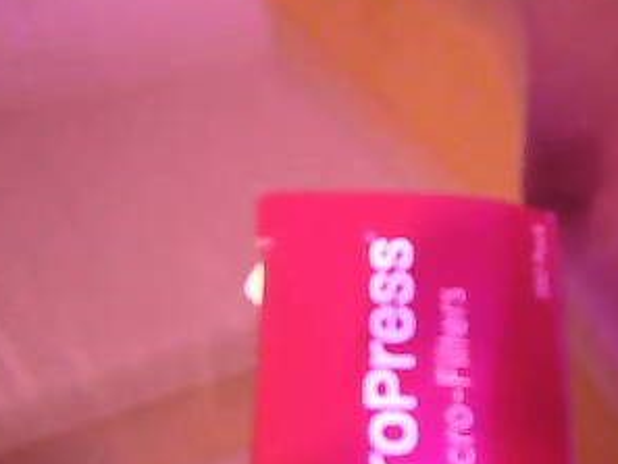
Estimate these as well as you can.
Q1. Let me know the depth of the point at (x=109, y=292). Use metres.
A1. around 0.278 m

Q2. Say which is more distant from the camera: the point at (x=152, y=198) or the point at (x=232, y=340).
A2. the point at (x=152, y=198)

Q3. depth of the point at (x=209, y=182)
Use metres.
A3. around 0.334 m

